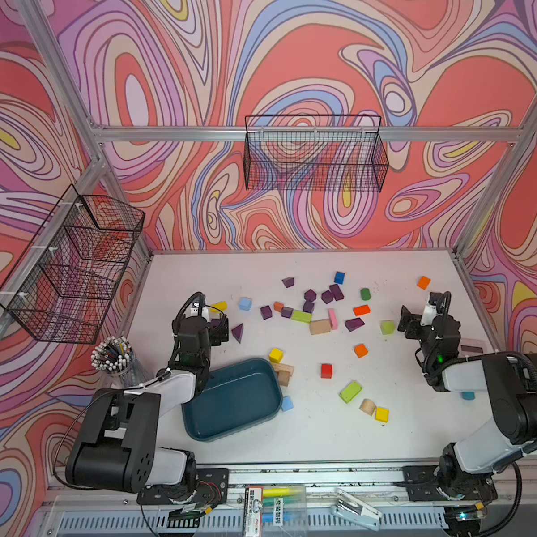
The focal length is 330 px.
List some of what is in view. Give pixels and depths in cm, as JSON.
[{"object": "round wood brick", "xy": [368, 405], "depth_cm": 86.1}, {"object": "lime green long brick", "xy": [305, 317], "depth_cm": 104.4}, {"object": "natural wood block", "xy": [317, 327], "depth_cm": 101.6}, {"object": "purple flat brick", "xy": [351, 324], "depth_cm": 101.8}, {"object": "purple cube brick", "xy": [337, 293], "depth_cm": 109.6}, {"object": "yellow cube brick", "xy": [382, 415], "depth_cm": 85.0}]
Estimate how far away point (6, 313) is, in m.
0.610
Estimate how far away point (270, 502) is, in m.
0.716
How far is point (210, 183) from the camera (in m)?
1.052
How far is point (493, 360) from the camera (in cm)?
51.9
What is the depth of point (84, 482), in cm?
42.9
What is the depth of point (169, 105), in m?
0.874
